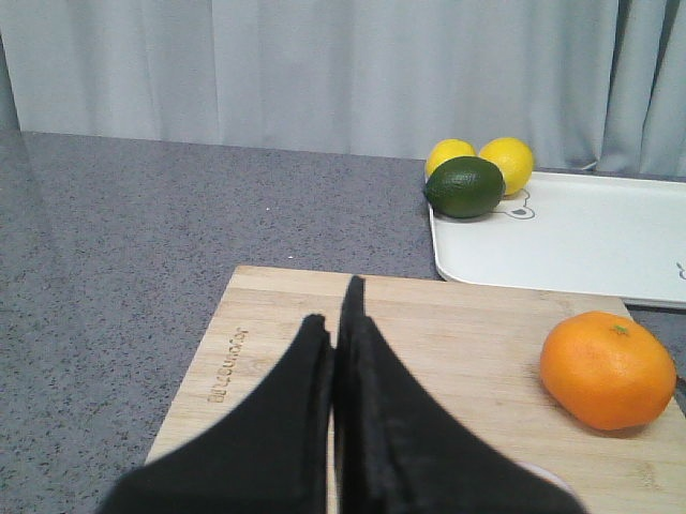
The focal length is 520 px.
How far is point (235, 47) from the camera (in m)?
0.688
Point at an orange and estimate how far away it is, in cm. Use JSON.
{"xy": [606, 368], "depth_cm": 30.9}
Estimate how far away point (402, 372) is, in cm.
9.3
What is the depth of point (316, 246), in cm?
53.1
